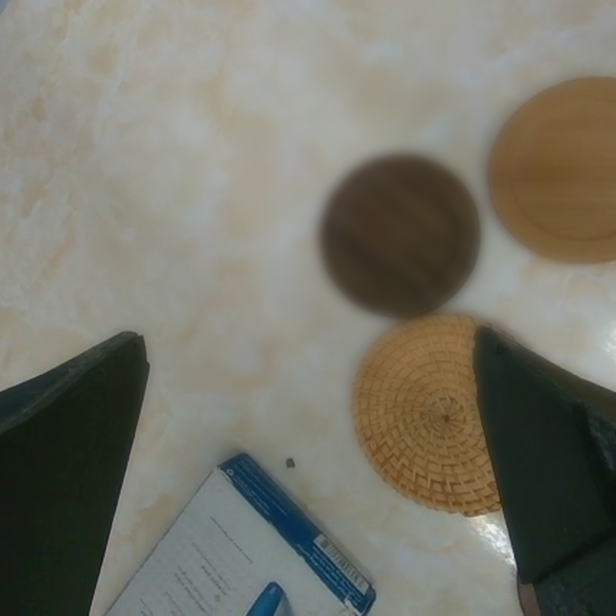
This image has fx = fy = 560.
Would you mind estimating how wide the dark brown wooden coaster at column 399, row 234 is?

9.0 cm

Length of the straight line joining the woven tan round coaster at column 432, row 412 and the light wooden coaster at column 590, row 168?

14.8 cm

